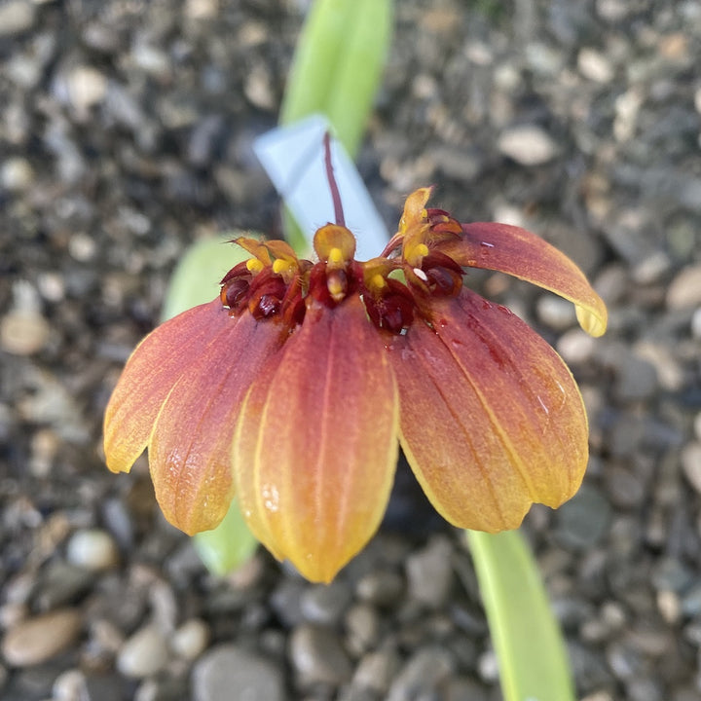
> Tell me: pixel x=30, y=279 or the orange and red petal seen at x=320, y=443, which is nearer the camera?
The orange and red petal seen at x=320, y=443
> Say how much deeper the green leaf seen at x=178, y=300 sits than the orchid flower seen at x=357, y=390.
6.3 cm
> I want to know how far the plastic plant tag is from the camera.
17.5 cm
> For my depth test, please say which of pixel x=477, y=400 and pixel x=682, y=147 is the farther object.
Pixel x=682, y=147
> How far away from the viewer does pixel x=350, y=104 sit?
19.5 cm
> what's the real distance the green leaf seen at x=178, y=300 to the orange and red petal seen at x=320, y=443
7.2 cm
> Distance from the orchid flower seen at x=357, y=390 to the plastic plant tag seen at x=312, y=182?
6.9 cm
